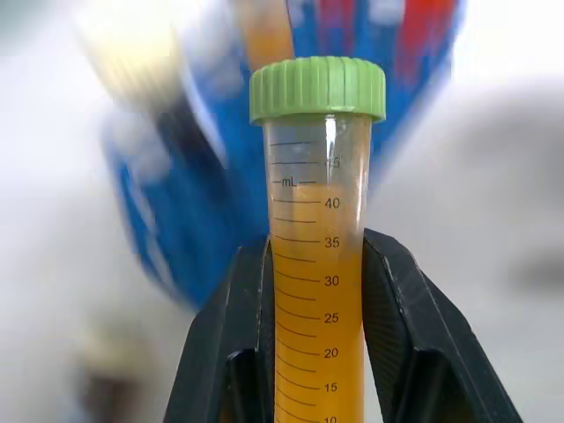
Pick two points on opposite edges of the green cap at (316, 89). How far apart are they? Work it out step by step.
Physical size ≈ 3.3 cm
Edge pixels: (250, 91), (385, 87)
Apparent size = sqrt((385 - 250)^2 + (91 - 87)^2) = 135 px
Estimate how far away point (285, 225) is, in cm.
8.6
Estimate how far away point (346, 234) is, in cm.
8.4
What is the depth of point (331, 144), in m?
0.080
